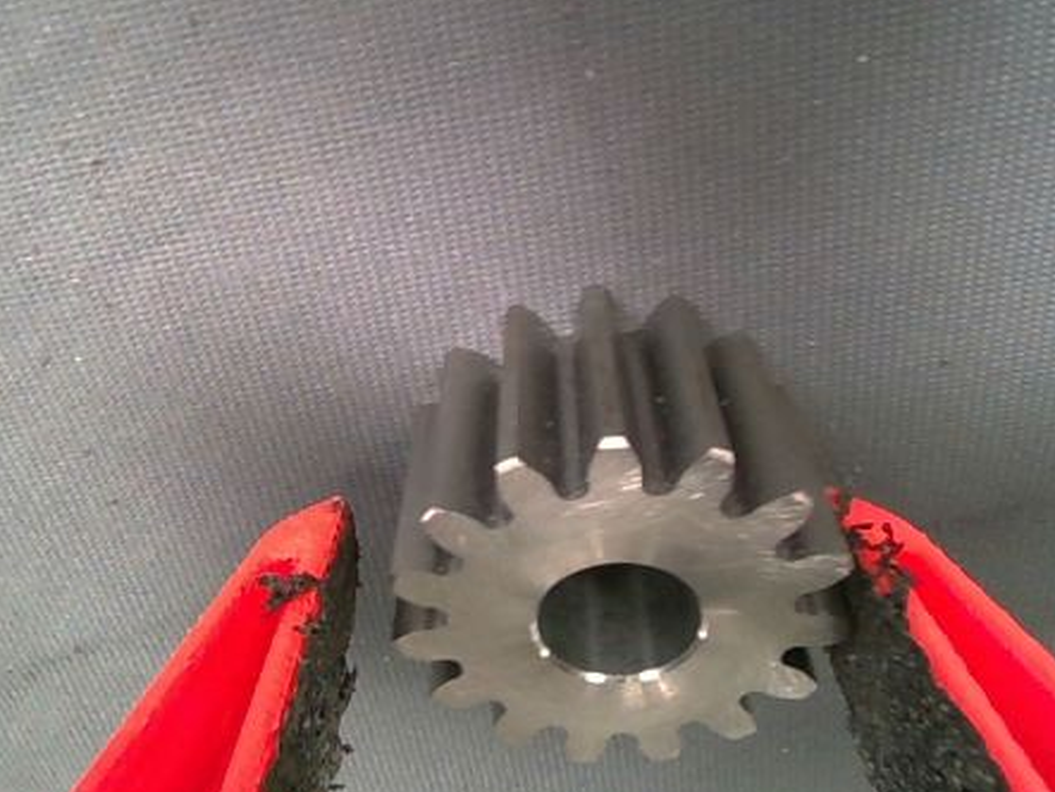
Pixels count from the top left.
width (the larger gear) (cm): 3.9
